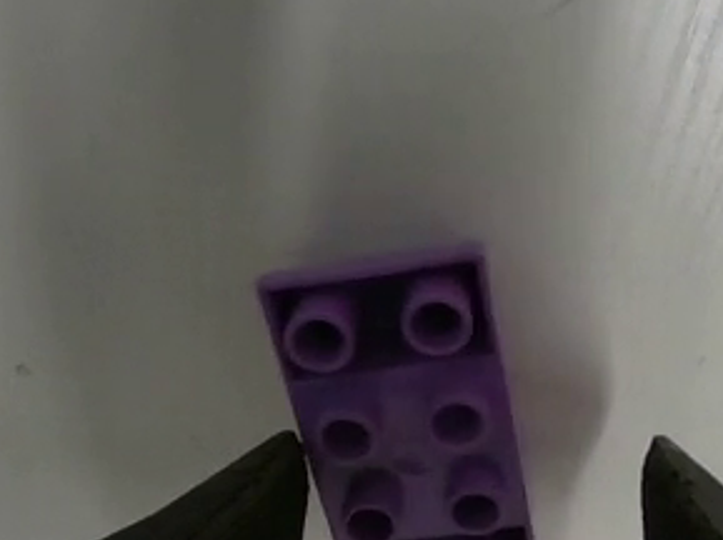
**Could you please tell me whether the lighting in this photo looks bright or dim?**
Rather dim

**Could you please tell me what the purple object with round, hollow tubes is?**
A toy building brick

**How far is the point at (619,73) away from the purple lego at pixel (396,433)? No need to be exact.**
6 cm

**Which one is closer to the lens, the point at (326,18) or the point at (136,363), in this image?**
the point at (326,18)

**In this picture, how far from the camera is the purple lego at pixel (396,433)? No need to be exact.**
14 cm

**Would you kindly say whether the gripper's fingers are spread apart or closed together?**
Spread apart

